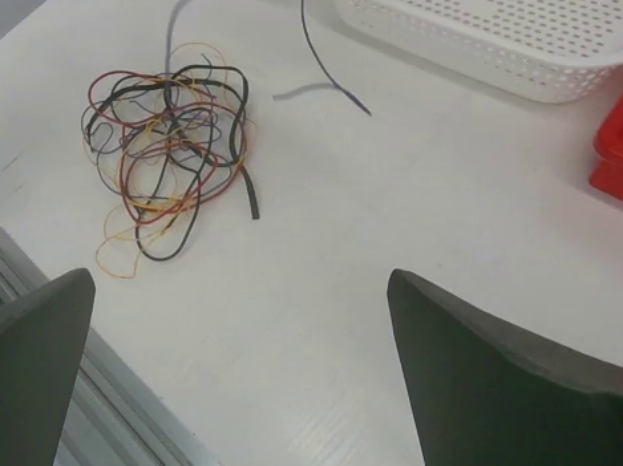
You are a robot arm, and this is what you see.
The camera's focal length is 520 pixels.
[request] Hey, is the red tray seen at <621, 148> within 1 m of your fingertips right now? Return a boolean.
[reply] True
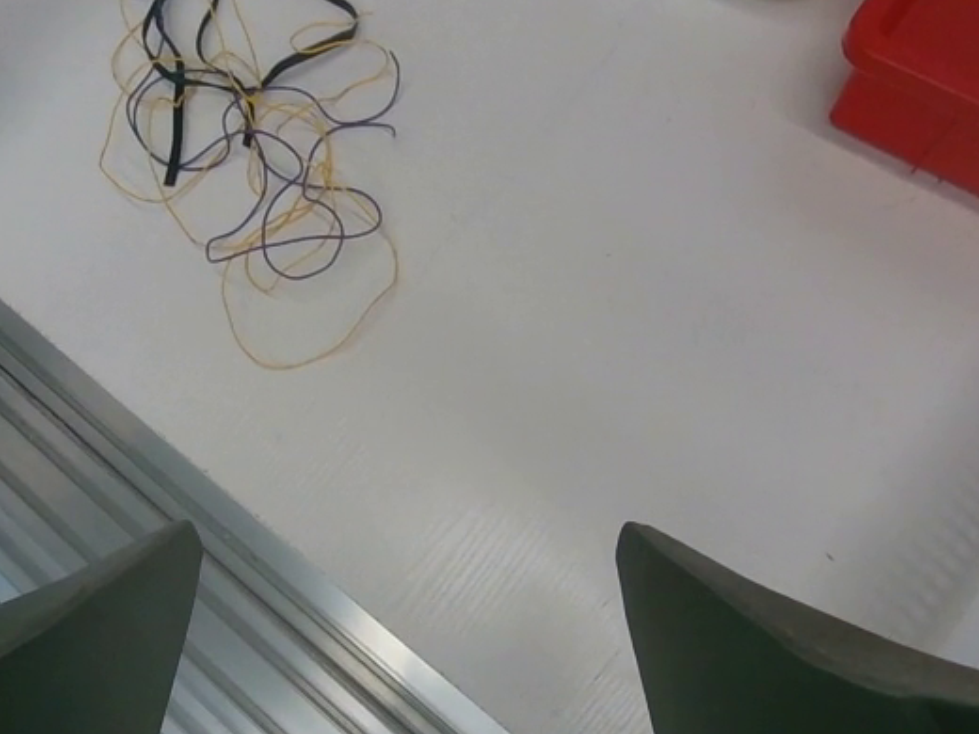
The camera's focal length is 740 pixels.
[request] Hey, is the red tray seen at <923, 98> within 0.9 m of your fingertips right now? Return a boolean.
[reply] True
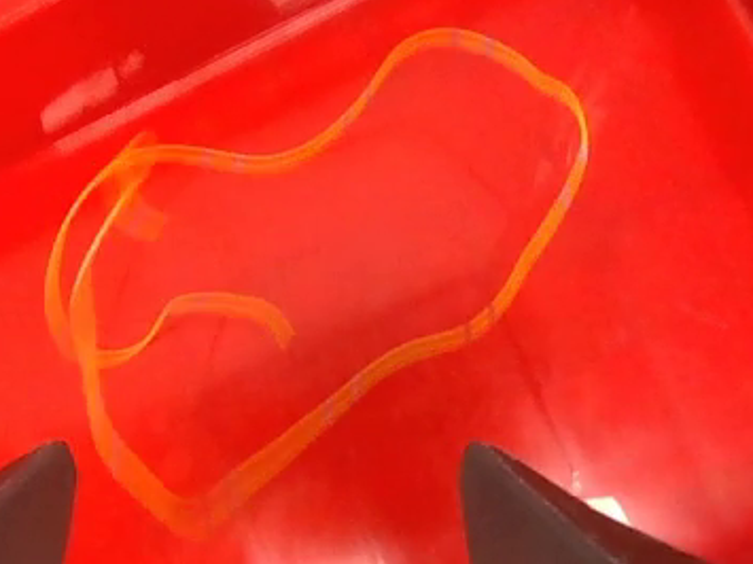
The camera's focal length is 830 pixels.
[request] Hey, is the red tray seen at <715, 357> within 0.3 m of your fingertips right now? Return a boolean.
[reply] True
